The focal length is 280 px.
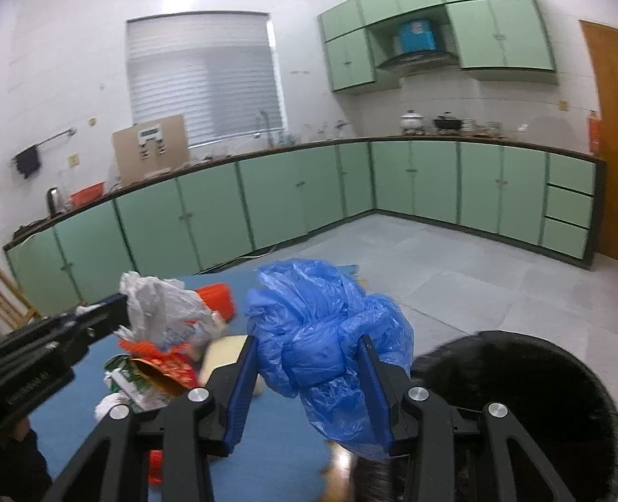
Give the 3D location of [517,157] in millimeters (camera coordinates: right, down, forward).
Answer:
(1440, -683, 1426)

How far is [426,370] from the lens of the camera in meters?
0.259

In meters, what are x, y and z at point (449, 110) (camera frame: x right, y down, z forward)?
(1.351, -1.391, 2.181)

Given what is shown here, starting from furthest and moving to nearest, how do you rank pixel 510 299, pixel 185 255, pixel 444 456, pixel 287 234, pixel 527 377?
pixel 287 234 > pixel 185 255 > pixel 510 299 > pixel 527 377 > pixel 444 456

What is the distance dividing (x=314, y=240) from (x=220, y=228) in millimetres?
787

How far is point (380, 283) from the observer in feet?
4.911

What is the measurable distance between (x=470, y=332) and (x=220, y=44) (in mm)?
2864

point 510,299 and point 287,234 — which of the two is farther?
point 287,234

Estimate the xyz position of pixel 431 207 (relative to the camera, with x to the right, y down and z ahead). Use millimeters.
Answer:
(1059, -390, 2209)

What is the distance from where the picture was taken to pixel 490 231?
179.9cm

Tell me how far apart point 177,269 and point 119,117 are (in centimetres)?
134.8

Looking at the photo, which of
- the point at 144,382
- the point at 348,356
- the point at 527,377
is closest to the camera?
the point at 348,356

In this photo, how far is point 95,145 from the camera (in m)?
1.542

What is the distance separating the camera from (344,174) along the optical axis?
241.0 centimetres

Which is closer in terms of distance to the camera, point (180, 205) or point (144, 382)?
point (144, 382)

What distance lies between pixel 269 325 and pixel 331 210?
232.9cm

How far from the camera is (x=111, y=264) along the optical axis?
55.73 inches

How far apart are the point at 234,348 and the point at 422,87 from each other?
9.695 ft

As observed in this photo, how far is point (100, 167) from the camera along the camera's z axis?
1618mm

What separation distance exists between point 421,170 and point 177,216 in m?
1.942

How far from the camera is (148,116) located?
5.780 feet

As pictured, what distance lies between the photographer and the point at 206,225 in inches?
70.23

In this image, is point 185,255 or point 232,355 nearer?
point 232,355
